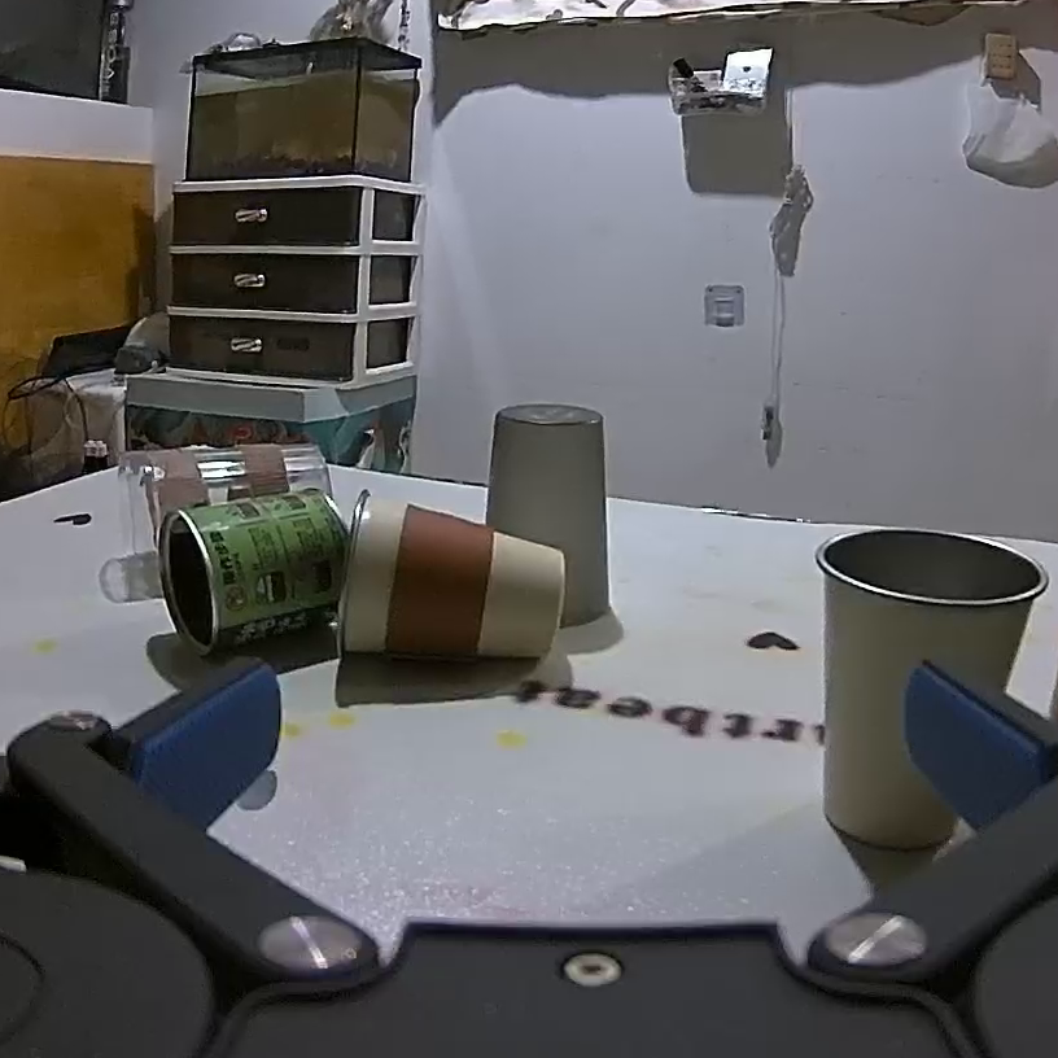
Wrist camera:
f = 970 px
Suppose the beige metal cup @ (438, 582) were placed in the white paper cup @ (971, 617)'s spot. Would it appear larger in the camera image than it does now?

yes

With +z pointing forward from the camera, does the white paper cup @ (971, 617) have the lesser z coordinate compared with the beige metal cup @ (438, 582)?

yes

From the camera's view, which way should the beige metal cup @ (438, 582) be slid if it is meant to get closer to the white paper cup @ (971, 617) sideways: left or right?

right

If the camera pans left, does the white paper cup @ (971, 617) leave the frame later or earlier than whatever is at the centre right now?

earlier

